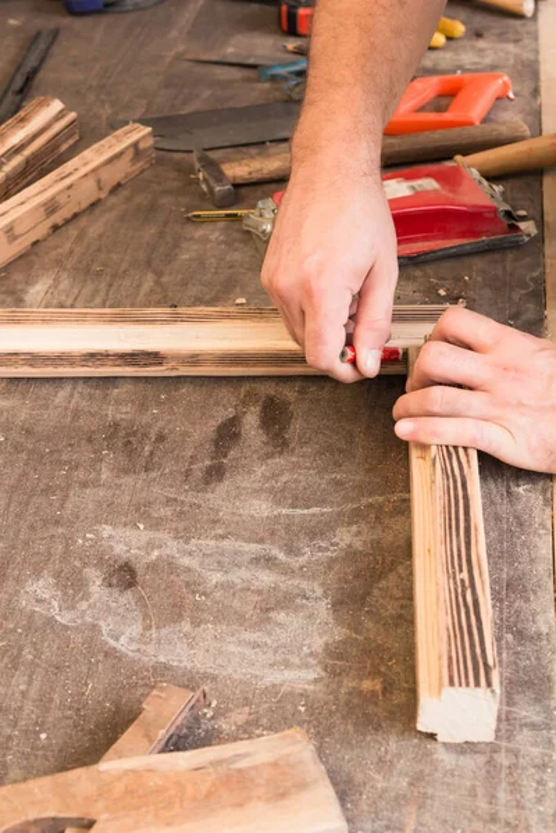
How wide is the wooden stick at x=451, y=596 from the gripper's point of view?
4.9 cm

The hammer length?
32.0 cm

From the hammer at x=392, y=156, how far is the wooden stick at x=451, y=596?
59.2 cm

